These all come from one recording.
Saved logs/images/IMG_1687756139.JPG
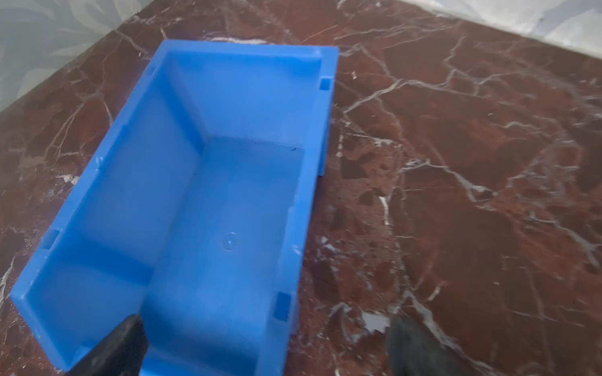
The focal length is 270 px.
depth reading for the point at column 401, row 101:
32.0 centimetres
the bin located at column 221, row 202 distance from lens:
26.9 centimetres
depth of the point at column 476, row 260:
24.7 centimetres
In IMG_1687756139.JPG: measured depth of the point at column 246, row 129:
28.4 centimetres
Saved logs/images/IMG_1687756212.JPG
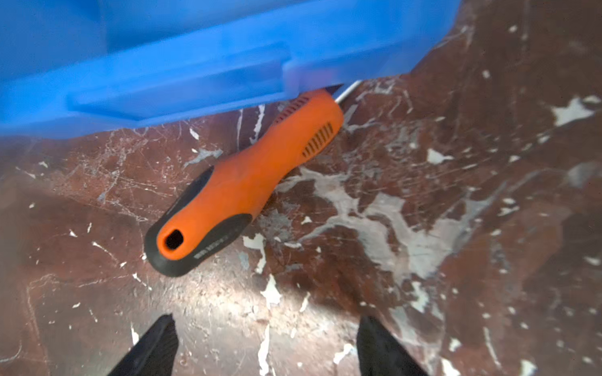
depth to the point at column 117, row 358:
14.4 centimetres
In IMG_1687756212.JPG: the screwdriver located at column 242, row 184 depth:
10.6 centimetres
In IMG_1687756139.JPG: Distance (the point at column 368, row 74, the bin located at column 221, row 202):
22.9 centimetres
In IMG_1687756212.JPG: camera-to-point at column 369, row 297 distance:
13.0 centimetres
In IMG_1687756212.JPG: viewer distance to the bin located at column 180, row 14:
12.4 centimetres
